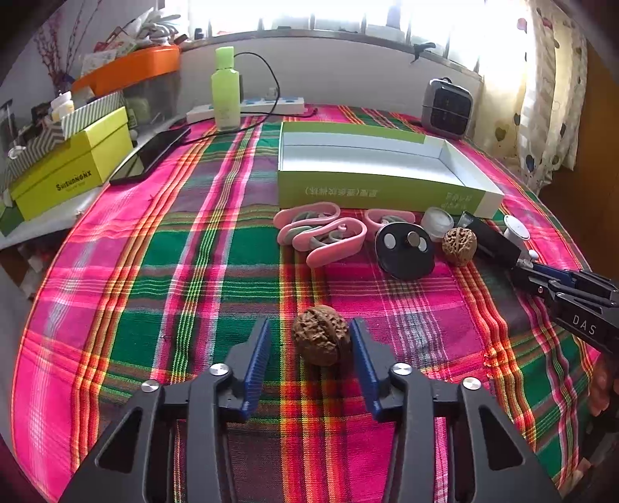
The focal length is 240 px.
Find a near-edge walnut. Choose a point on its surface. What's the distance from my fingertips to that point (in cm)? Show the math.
Where the fingertips would meet: pixel (309, 325), depth ≈ 13.1 cm
Near-edge walnut: pixel (321, 340), depth ≈ 10.6 cm
Forward = object depth − fingertip depth = 10.6 − 13.1 = -2.5 cm
Right of the fingertips ≈ 0.6 cm
Down from the fingertips ≈ 0.1 cm
Distance = √(forward² + right² + down²) = √((-2.5)² + 0.6² + 0.1²) = 2.6 cm
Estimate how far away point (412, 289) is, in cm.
14.9
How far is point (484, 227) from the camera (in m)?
0.160
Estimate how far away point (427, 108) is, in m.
0.392
